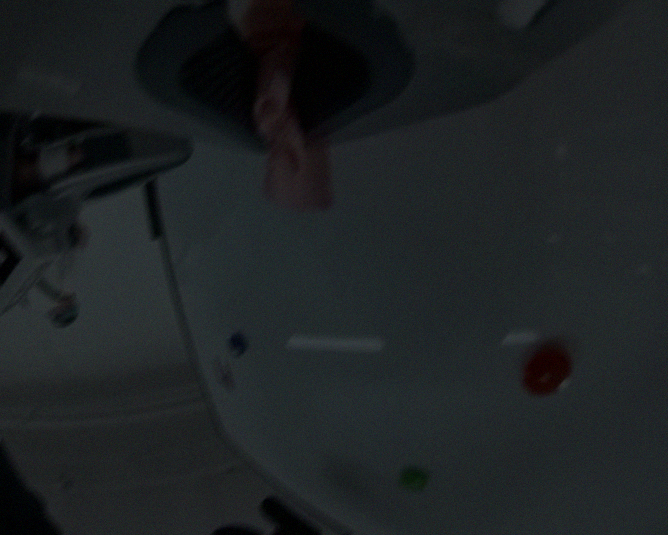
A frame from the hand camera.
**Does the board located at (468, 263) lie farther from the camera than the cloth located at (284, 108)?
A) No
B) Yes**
B)

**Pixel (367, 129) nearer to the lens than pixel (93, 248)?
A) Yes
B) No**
A)

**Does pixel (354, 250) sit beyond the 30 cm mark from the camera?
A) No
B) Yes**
A)

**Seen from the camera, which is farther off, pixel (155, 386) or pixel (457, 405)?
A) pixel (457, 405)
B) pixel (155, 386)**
B)

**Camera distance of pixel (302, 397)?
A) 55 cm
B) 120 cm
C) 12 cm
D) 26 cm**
D)

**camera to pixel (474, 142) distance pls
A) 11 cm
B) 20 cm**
A)

